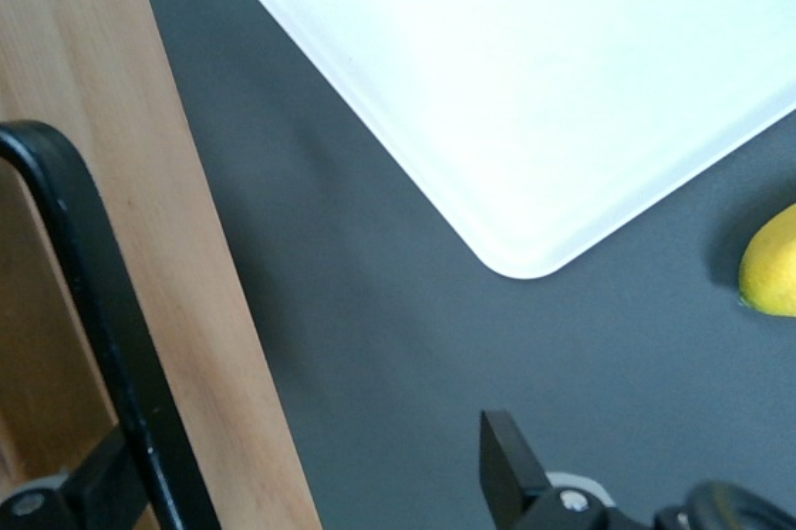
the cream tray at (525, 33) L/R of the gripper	right
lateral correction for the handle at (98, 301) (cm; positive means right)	-4
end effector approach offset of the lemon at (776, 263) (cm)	13
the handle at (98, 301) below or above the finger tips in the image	above
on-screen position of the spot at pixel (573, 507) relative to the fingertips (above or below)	below
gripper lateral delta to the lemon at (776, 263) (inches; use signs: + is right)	9
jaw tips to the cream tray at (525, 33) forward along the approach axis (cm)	19
